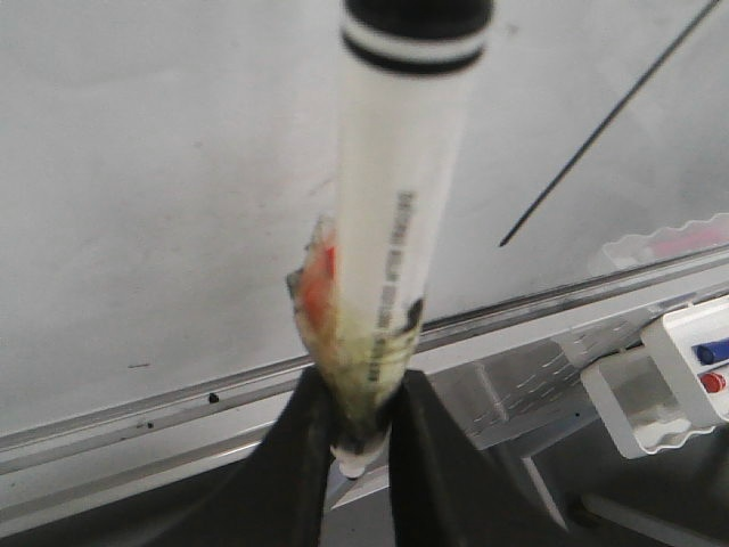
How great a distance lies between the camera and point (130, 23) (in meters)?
0.075

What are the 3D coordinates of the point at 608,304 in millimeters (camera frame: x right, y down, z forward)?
(139, 31, 323)

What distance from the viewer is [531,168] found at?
0.149 m

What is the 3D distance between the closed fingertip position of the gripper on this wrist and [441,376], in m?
0.180

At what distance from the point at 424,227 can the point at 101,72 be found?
0.164 ft

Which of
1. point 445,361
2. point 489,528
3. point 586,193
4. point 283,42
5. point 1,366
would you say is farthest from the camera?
point 445,361

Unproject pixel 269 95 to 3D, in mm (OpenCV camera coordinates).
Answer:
(-16, -26, 94)

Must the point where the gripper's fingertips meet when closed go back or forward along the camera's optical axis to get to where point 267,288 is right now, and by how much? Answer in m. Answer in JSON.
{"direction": "forward", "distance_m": 0.031}

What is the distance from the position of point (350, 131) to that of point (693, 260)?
28.7 cm

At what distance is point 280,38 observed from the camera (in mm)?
86

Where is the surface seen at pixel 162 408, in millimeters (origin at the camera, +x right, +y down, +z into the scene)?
(-66, 51, 183)

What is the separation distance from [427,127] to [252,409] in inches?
7.58

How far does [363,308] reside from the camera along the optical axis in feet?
0.277

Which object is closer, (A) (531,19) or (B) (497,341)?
(A) (531,19)

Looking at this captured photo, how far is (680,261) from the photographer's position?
0.289 m

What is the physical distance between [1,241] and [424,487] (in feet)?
0.269

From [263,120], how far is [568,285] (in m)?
0.191

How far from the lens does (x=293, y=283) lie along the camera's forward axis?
4.37 inches

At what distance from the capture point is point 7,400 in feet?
0.479

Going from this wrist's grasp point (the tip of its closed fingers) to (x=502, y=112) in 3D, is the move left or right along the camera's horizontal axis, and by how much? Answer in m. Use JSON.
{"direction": "right", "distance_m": 0.031}

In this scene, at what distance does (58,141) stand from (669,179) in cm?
18.4

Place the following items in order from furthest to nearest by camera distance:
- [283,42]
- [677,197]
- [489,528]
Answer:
1. [677,197]
2. [283,42]
3. [489,528]

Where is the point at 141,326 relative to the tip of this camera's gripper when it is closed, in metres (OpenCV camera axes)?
(-0.055, -0.014, 0.023)

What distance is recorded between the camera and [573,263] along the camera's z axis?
0.228 meters

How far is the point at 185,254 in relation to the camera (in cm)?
12.1

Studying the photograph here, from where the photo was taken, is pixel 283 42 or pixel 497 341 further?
pixel 497 341
